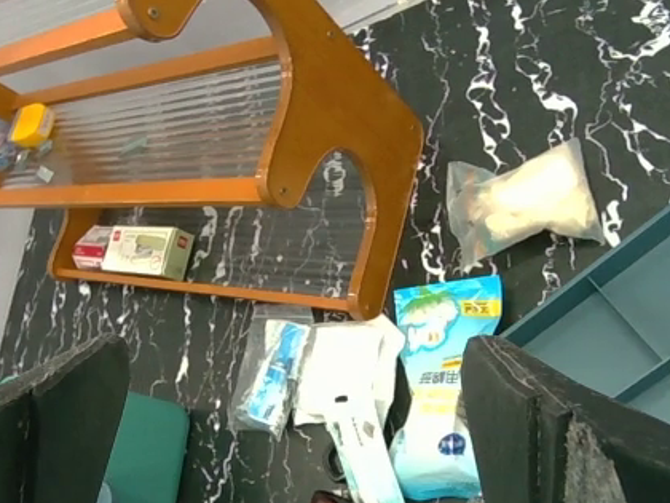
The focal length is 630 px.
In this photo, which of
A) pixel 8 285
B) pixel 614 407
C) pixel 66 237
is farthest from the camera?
pixel 8 285

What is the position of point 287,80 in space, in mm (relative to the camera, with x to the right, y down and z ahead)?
(-32, -116, 431)

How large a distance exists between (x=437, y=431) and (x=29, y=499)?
0.361 meters

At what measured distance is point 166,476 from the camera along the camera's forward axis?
56.9 centimetres

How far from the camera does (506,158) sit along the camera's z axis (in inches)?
20.54

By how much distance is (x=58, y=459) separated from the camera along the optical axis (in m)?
0.104

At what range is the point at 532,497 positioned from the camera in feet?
0.332

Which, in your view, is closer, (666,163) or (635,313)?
(635,313)

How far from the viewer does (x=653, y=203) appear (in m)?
0.440

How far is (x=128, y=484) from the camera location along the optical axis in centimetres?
53.2

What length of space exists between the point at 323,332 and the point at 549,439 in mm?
445

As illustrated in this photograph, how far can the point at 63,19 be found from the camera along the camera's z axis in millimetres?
405

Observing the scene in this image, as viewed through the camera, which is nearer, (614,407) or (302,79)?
(614,407)

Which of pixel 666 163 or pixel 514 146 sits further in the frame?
pixel 514 146

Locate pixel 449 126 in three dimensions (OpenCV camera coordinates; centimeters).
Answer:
(10.2, -11.1, 56.8)

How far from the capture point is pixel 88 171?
0.586 m

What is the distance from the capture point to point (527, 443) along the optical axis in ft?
0.340

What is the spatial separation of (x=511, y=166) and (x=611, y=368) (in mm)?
184

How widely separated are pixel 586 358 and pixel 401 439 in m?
0.140

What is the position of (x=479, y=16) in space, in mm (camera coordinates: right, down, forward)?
(135, -220, 596)

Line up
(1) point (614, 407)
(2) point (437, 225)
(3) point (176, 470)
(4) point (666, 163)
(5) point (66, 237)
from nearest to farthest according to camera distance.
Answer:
(1) point (614, 407), (4) point (666, 163), (2) point (437, 225), (3) point (176, 470), (5) point (66, 237)

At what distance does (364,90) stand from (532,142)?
0.469 ft

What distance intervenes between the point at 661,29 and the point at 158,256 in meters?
0.509
